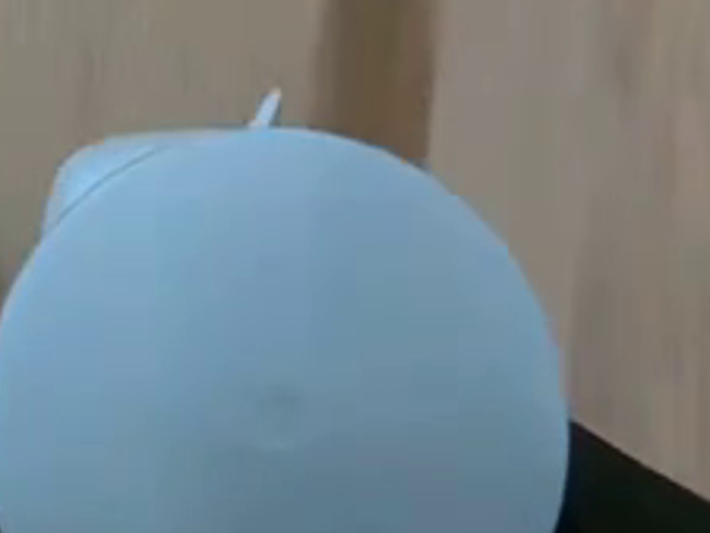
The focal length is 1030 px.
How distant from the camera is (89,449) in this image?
0.220 ft

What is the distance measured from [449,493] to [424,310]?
1.2 centimetres

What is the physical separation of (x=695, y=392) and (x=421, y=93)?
111 mm

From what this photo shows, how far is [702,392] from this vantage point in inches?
12.07

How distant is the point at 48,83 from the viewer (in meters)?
0.160

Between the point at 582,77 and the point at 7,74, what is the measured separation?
0.197 meters

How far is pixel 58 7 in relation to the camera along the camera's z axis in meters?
0.161

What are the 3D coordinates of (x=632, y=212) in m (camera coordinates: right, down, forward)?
(0.075, -0.015, 0.311)

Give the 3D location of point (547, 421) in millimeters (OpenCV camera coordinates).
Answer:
(13, 11, 76)

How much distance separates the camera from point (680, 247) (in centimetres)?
31.1

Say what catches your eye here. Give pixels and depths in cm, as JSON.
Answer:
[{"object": "white bottle", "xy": [269, 414], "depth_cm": 6.9}]

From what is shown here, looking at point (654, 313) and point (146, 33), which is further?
point (654, 313)

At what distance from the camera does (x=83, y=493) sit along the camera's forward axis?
0.067m

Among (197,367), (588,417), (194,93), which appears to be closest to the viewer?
(197,367)

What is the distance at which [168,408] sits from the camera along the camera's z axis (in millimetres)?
68

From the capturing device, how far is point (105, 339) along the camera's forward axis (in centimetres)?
6.8

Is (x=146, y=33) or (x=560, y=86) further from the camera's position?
(x=560, y=86)
